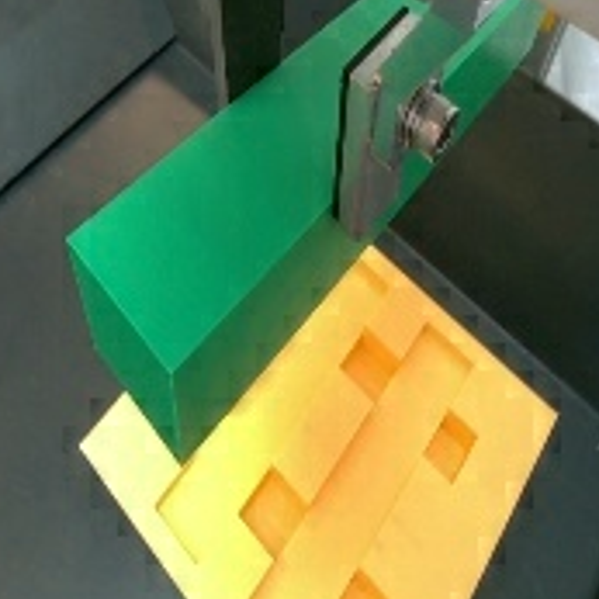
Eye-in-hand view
From the viewpoint of this photo, the bar at <223, 237> is 12.2 centimetres away.
From the lens, the board at <361, 493> is about 36.2 centimetres away.
Looking through the camera, the spot at <334, 230> is about 13.6 centimetres away.
Measured from the camera, the farther of the spot at <143, 372> and the spot at <19, 226> is the spot at <19, 226>.
The board at <361, 493> and the bar at <223, 237> sit about 26.8 centimetres from each other.
The spot at <372, 192> lies at roughly 12.0 centimetres from the camera.
In the comparison between the spot at <437, 579> and the spot at <583, 299>, the closer to the camera is the spot at <437, 579>.
The scene depth at the spot at <67, 579> is 37.1 centimetres.
